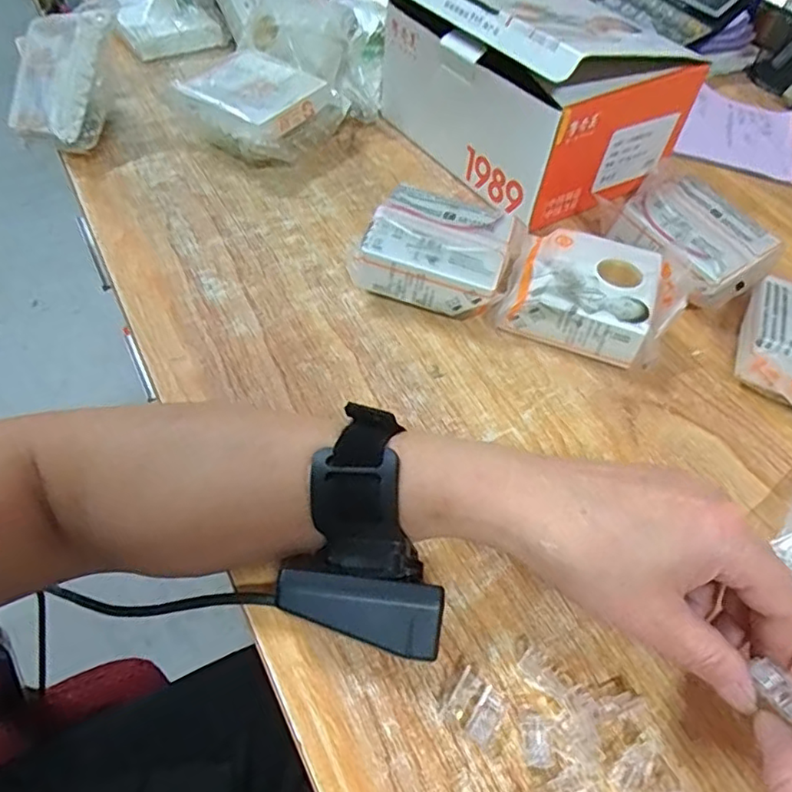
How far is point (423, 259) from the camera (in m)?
0.38
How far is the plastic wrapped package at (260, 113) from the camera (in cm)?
49.0
